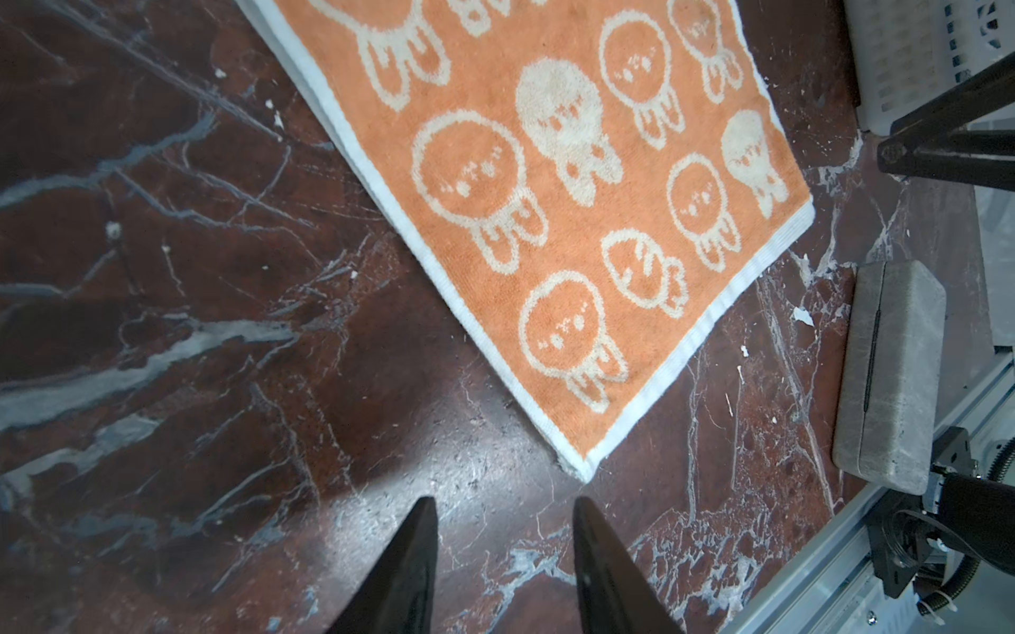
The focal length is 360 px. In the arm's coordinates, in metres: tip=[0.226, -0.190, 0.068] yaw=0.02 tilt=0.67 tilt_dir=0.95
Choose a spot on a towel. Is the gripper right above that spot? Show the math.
Towel: pixel (562, 139)
Spot straight below the gripper: (439, 453)
Offset right in the image ≈ 0.059 m
Offset up in the image ≈ 0.137 m
Image right, in the arm's axes = (cos(yaw), sin(yaw)) = (cos(0.02), sin(0.02)) = (1.000, 0.020)
Image up, in the arm's axes = (-sin(yaw), cos(yaw)) = (-0.020, 1.000)
Move = offset right · image right + offset up · image up = 0.059 · (1.000, 0.020) + 0.137 · (-0.020, 1.000) = (0.056, 0.138) m
Target = tip + move = (0.226, -0.190) + (0.056, 0.138) = (0.282, -0.052) m
Length of the move = √(0.056² + 0.138²) = 0.149 m
Lined up (within 0.02 m)? 0.149 ≥ 0.02, so no
